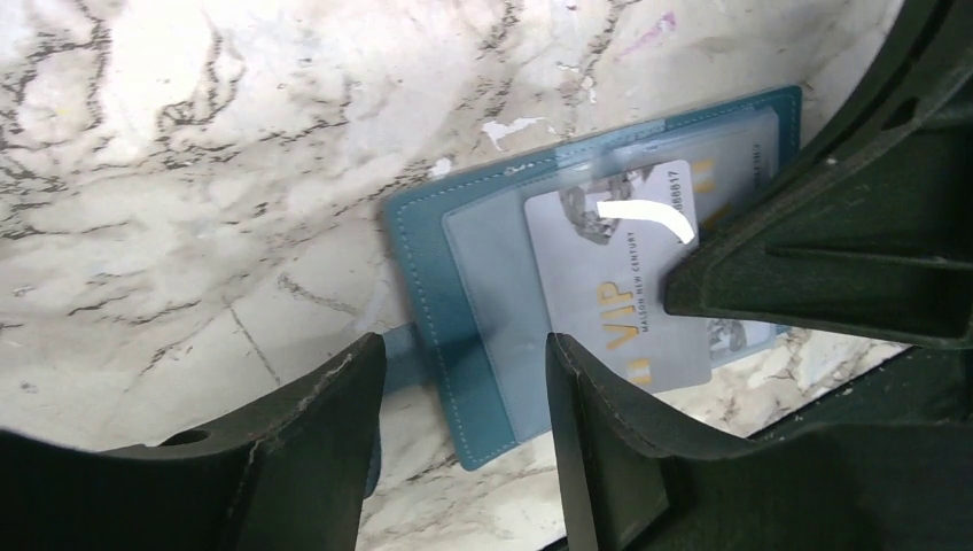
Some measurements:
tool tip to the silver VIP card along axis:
3 cm
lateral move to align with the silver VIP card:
right 5 cm
